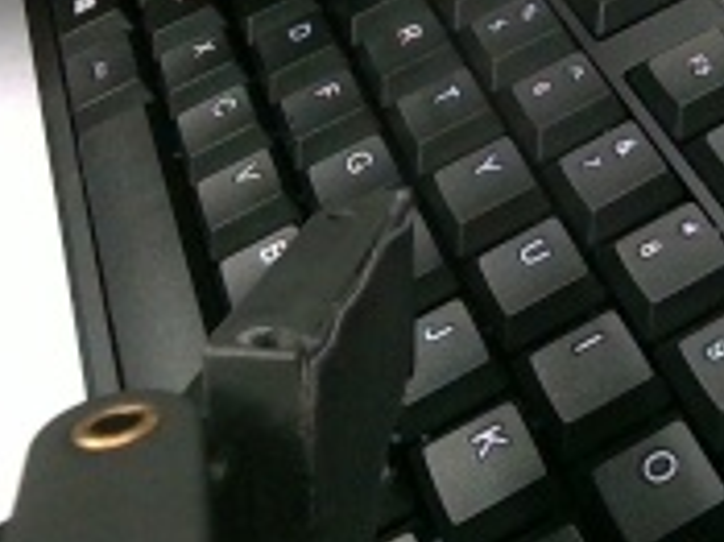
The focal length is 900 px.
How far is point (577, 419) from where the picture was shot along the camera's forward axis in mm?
122

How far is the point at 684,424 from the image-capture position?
116mm

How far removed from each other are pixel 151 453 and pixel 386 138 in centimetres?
10.6

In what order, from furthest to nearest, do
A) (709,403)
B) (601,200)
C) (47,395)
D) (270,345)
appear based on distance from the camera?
(47,395) → (601,200) → (709,403) → (270,345)

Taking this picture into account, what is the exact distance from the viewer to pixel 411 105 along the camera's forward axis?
0.530ft

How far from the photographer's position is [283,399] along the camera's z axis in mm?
70

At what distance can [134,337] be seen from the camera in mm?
162

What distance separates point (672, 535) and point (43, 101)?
0.519 feet

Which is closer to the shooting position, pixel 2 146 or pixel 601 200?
pixel 601 200

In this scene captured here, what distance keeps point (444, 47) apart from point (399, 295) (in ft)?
0.286

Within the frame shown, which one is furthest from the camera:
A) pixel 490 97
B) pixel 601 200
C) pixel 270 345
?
pixel 490 97

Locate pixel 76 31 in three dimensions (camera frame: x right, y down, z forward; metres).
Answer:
(-0.060, -0.053, 0.210)

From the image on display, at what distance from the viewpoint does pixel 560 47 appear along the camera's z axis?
0.518ft

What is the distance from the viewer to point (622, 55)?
0.503 feet

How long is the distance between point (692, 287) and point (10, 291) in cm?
13.8

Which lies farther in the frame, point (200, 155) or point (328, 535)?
point (200, 155)

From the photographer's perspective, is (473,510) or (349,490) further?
(473,510)

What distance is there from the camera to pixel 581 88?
0.148m

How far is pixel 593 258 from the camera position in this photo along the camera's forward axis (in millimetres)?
139

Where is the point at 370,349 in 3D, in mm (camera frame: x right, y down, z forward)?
(1, 7, 83)

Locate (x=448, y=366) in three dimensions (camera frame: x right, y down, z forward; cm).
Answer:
(1.3, 1.4, 13.4)

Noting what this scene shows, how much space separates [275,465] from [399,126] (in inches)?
3.96

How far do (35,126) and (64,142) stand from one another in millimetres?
33
